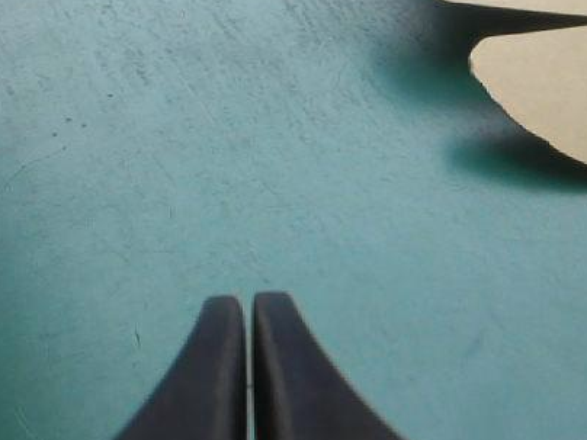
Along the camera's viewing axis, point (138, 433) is 79 mm out.
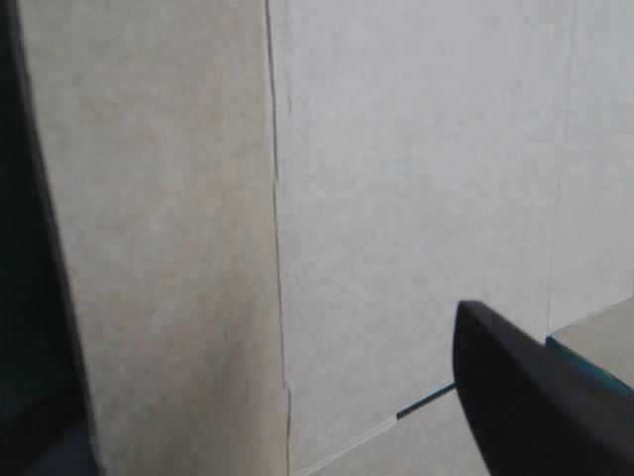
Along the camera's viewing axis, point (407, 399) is 232 mm out.
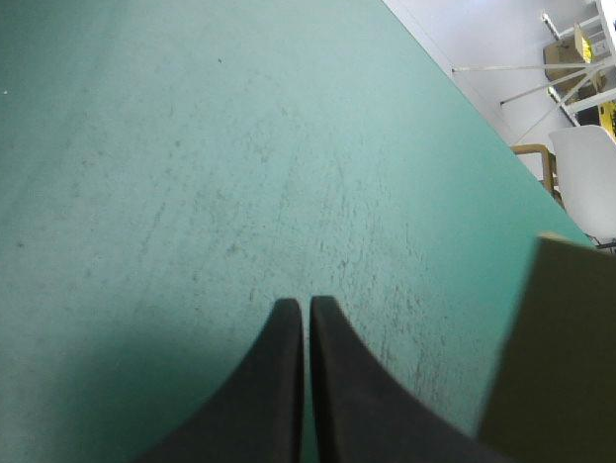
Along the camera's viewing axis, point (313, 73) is 453 mm out.
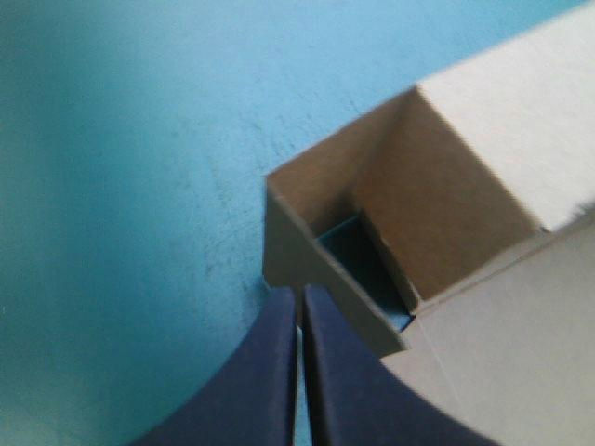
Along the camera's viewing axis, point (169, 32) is 466 mm out.
